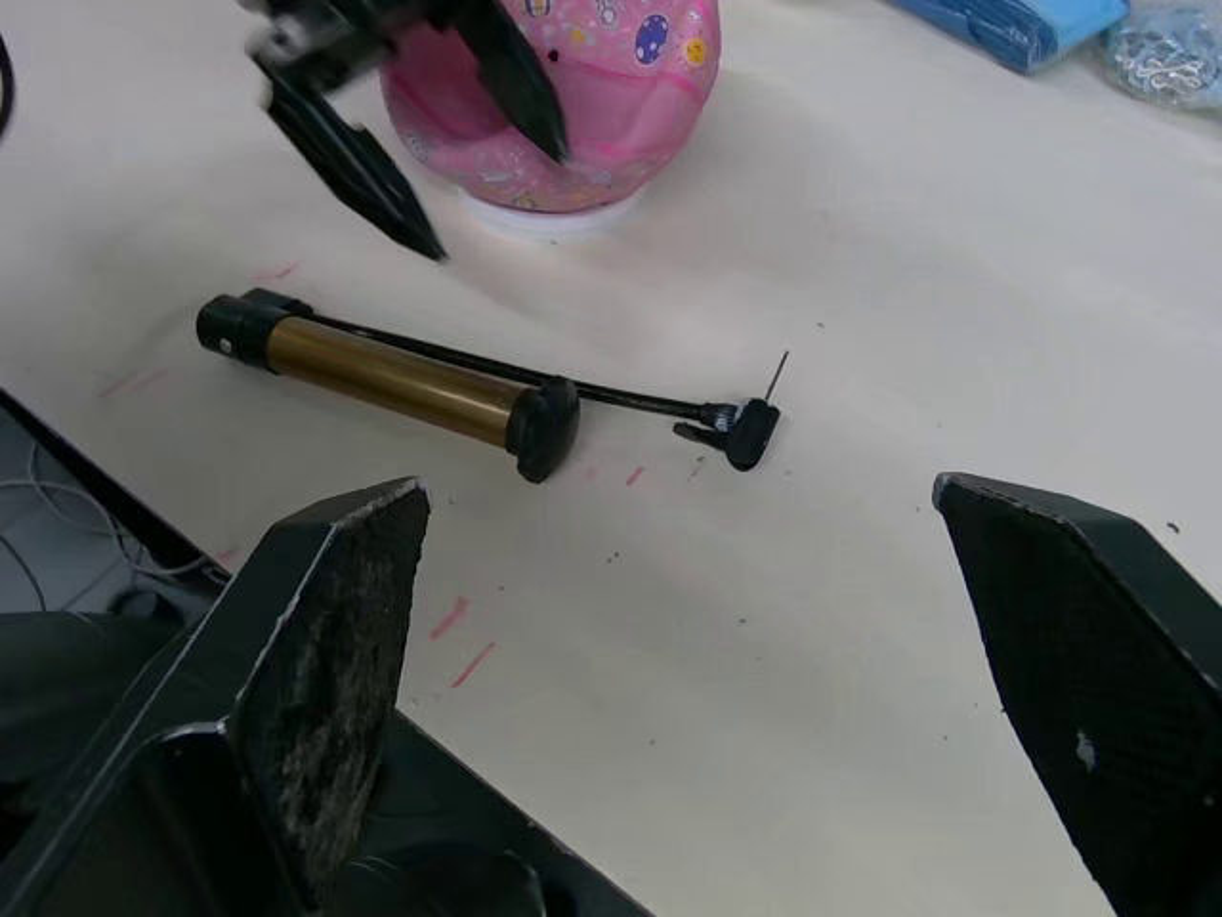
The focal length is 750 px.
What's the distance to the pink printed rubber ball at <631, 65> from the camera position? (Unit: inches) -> 13.2 inches
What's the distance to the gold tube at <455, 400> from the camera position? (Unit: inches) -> 12.1 inches
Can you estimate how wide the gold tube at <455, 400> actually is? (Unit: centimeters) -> 2.5 centimeters
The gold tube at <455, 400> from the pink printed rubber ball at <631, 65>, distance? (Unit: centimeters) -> 17.2 centimeters
